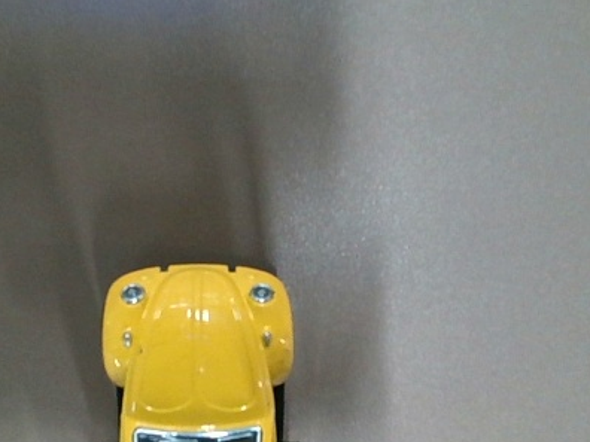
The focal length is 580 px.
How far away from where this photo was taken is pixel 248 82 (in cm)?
14.2

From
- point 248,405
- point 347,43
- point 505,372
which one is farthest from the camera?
point 505,372

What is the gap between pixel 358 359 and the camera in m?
0.158

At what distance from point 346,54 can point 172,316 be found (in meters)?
0.075

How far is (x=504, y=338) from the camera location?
0.162 meters

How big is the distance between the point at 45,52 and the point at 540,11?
0.118 metres

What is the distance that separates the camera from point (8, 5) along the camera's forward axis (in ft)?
0.432

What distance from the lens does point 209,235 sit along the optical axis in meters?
0.148

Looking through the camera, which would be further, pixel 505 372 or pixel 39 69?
pixel 505 372

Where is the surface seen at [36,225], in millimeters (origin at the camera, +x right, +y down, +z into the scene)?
(-66, 1, 142)

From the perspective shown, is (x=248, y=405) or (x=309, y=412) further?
(x=309, y=412)

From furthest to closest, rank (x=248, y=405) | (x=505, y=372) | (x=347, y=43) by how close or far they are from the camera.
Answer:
1. (x=505, y=372)
2. (x=347, y=43)
3. (x=248, y=405)

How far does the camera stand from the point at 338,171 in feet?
0.486

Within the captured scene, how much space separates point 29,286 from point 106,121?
0.157ft

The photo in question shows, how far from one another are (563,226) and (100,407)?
0.438 ft

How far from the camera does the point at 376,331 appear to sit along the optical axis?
157mm

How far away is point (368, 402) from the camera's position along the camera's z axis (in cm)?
16.1

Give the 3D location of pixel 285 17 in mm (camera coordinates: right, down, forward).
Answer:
(-3, -48, 140)

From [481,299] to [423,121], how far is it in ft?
0.166

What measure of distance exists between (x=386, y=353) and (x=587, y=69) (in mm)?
87

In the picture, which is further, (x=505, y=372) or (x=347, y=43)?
(x=505, y=372)

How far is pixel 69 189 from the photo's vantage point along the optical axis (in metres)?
0.141

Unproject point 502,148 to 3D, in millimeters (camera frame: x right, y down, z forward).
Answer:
(52, -18, 152)
